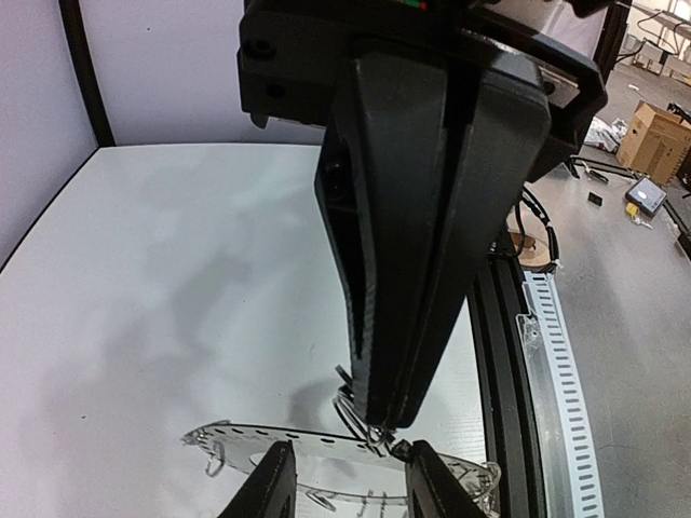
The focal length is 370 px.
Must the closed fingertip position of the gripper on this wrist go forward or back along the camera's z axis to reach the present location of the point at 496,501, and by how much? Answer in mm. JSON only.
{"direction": "forward", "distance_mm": 179}

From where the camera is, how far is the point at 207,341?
0.378 meters

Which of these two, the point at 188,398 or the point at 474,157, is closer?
the point at 474,157

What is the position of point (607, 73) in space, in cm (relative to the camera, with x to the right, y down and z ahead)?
(50.2, -34.8, 50.2)

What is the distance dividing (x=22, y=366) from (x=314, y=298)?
38.7 cm

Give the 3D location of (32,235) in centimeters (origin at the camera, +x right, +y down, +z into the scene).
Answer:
(-52.0, -4.2, 48.3)

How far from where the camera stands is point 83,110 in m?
0.625

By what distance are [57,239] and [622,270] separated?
35.44 inches

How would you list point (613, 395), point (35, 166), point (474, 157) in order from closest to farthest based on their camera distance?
point (474, 157) → point (613, 395) → point (35, 166)

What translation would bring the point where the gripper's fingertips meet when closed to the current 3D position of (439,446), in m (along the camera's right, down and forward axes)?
(0.094, 0.121, 0.218)

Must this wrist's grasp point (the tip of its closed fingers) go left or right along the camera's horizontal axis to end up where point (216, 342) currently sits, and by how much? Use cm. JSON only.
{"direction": "left", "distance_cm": 13.3}

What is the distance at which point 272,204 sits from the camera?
53.6cm

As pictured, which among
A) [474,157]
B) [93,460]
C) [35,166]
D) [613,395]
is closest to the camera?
[474,157]

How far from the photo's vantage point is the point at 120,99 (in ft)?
2.143

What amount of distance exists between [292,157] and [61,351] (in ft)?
1.548

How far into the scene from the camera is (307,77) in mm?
77

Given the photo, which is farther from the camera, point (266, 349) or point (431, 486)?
point (266, 349)

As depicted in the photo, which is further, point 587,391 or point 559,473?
point 587,391

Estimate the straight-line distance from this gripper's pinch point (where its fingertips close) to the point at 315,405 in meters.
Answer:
0.260

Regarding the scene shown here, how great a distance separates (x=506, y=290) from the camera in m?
0.436

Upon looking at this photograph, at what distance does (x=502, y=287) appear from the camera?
439 mm

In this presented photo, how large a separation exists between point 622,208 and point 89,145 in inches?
44.18

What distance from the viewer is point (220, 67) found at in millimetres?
600

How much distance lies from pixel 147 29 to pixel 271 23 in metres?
0.710

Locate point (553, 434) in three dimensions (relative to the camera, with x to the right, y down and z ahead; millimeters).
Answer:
(222, 179, 308)

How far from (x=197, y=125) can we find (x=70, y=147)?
28.2 cm

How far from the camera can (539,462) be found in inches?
11.45
